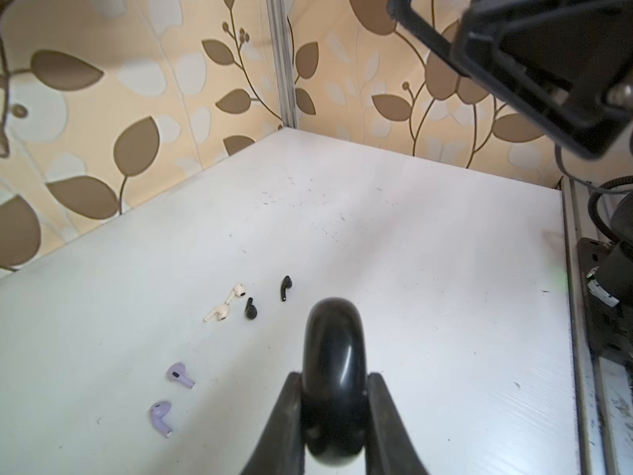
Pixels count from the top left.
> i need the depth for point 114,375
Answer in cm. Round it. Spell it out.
Thirty centimetres
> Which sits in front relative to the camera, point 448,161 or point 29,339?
Point 29,339
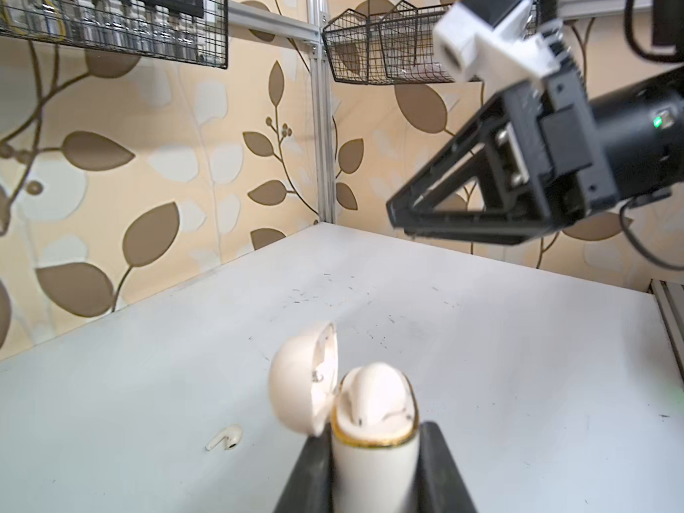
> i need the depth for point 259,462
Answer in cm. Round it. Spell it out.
Thirty centimetres
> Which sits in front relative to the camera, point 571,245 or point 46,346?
Point 46,346
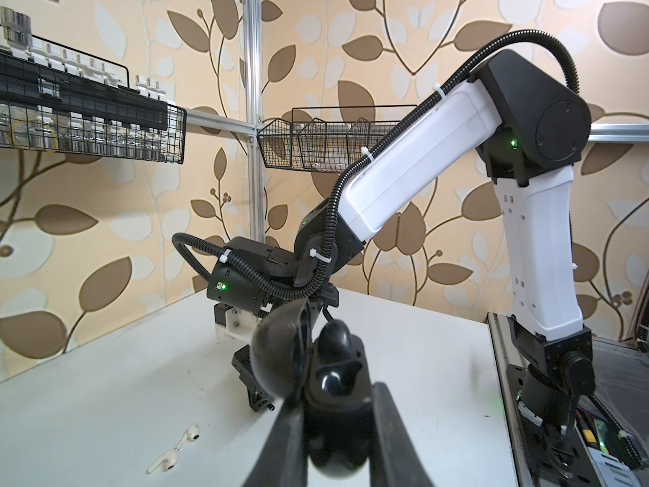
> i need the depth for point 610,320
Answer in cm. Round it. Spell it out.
Fifty-seven centimetres
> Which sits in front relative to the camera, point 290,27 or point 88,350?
Point 88,350
